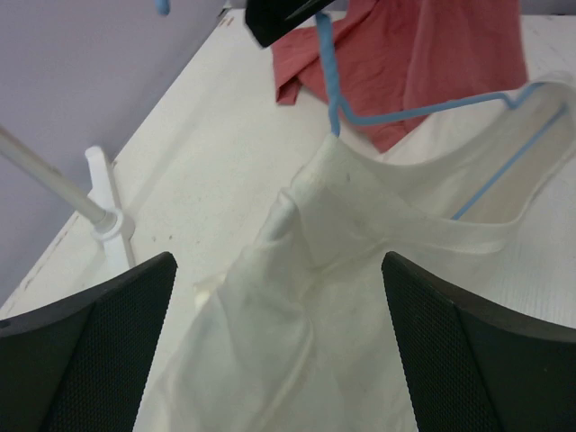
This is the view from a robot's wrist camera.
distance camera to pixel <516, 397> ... 2.6 inches
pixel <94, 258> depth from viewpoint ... 20.7 inches
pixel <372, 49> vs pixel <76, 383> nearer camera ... pixel <76, 383>
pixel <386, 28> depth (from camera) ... 22.1 inches
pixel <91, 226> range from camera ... 22.0 inches
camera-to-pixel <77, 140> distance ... 23.5 inches
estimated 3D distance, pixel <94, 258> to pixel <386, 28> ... 22.9 inches
